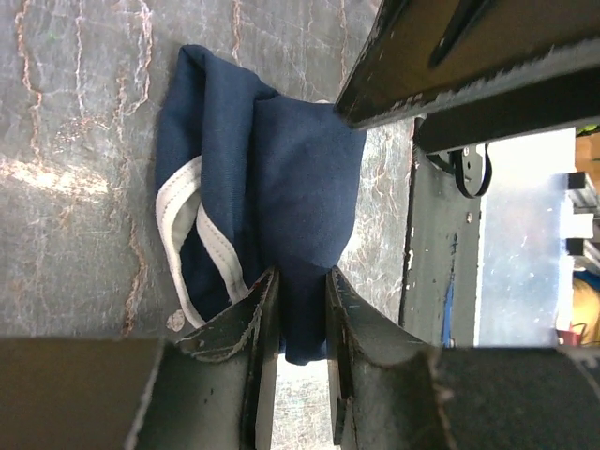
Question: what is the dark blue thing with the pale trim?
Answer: a bunched-up piece of fabric

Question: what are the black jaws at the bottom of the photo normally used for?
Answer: gripping and picking things up

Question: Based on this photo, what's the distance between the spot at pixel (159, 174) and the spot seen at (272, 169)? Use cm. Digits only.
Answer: 3.8

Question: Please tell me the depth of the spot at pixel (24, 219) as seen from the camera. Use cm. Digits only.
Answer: 9.7

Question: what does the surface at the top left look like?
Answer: grey with brownish, marble-like veins

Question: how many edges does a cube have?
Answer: twelve

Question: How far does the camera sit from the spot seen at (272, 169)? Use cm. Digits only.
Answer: 13.2

